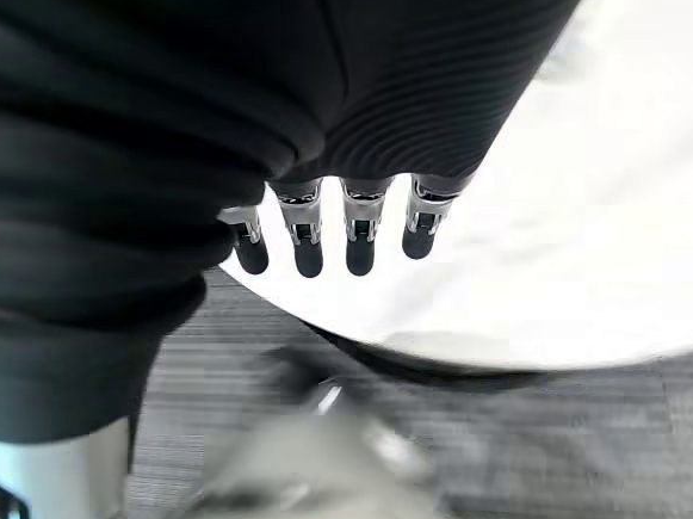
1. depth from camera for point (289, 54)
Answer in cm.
Roughly 5.2cm from the viewpoint.
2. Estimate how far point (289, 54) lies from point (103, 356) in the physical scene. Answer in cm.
I'd say 5.1cm.
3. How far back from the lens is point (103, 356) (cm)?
Close to 5.6cm.
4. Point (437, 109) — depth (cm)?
Roughly 7.2cm.
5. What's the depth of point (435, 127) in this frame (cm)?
Estimated at 7.8cm.
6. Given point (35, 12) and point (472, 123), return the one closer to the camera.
That would be point (35, 12).
